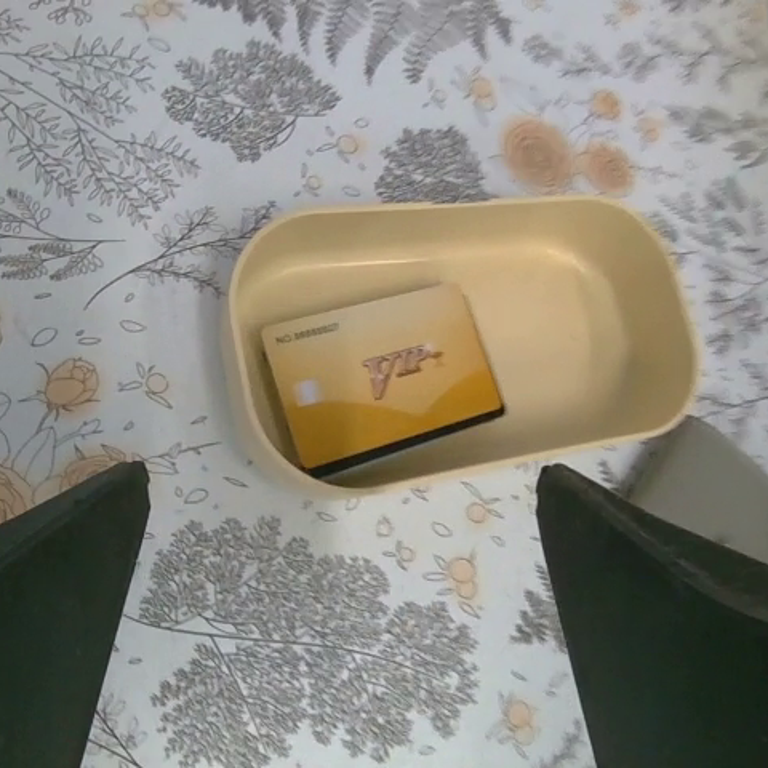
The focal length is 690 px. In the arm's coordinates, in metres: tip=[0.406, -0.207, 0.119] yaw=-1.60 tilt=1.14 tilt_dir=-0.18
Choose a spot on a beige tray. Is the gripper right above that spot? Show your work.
Beige tray: pixel (560, 268)
Where the gripper would land: (252, 512)
Error right in the picture ≈ 0.137 m
Error up in the picture ≈ 0.113 m
Picture right, in the arm's axes = (cos(yaw), sin(yaw)) = (cos(-1.60), sin(-1.60)) = (-0.029, -1.000)
Picture up, in the arm's axes = (-sin(yaw), cos(yaw)) = (1.000, -0.029)
Move = error right × picture right + error up × picture up = 0.137 × (-0.029, -1.000) + 0.113 × (1.000, -0.029) = (0.109, -0.140) m
Target = tip + move = (0.406, -0.207) + (0.109, -0.140) = (0.515, -0.347) m
Length of the move = √(0.109² + (-0.140)²) = 0.177 m
Lined up (within 0.02 m)? 0.177 ≥ 0.02, so no
